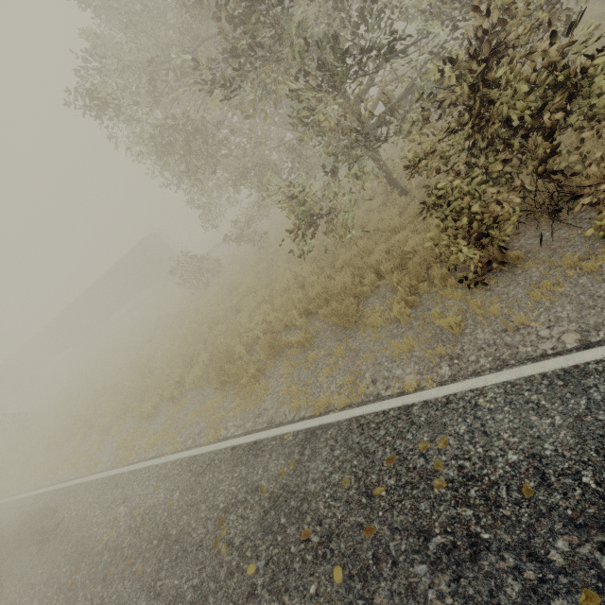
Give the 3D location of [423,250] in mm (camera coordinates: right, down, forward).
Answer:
(2587, -1097, 6441)

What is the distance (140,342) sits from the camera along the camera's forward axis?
63.5ft

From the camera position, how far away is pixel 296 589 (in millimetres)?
3305

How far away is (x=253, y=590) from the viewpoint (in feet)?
11.7

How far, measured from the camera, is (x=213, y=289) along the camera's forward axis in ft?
56.2

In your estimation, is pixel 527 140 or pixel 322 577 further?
pixel 527 140

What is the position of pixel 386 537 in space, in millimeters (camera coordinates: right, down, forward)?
(875, 2457, 3164)

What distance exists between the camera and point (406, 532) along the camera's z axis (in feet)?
10.1

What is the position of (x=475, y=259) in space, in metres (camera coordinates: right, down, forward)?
(2.59, -0.64, 4.52)

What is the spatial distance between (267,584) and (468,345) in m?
4.07

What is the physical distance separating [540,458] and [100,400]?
55.9 ft

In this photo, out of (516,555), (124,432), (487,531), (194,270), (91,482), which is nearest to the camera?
(516,555)

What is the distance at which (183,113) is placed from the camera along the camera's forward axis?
29.6 feet

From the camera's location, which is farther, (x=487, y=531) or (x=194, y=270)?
(x=194, y=270)

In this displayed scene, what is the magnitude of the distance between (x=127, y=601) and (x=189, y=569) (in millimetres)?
1281

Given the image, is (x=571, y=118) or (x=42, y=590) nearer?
(x=571, y=118)

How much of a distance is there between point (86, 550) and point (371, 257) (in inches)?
358

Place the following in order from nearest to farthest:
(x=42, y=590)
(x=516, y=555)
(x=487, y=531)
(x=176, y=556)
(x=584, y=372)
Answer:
(x=516, y=555) → (x=487, y=531) → (x=584, y=372) → (x=176, y=556) → (x=42, y=590)

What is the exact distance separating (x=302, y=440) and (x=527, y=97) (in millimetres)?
5706

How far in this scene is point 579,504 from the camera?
98.4 inches

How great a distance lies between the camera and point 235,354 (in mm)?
9422

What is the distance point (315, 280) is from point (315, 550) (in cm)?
658

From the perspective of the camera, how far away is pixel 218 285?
16750mm
